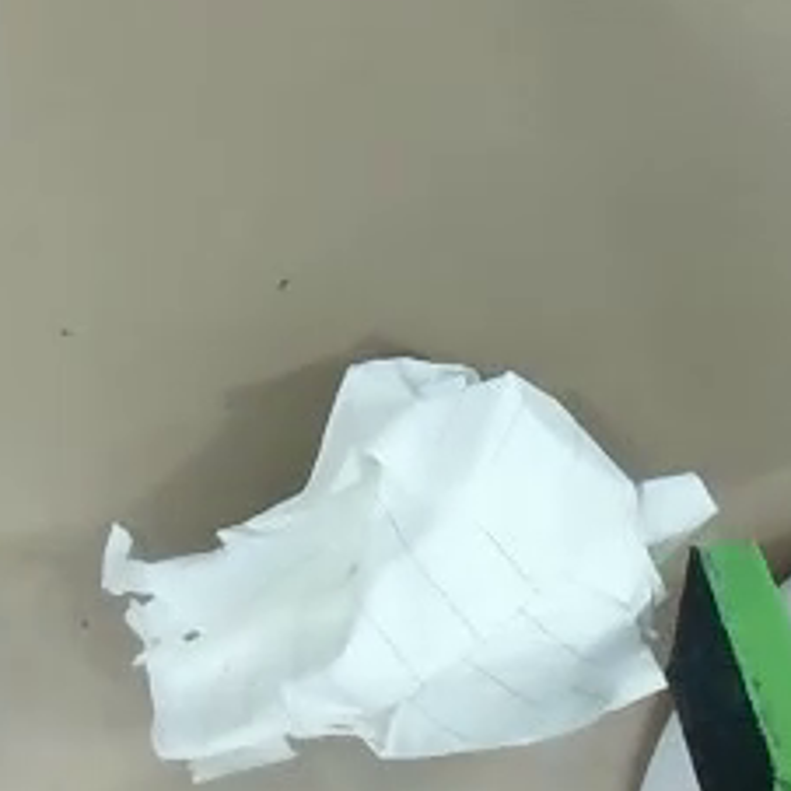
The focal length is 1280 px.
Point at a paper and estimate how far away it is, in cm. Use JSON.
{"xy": [442, 600], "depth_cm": 14.6}
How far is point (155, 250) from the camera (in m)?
0.14
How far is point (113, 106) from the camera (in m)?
0.13
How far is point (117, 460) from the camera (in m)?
0.16
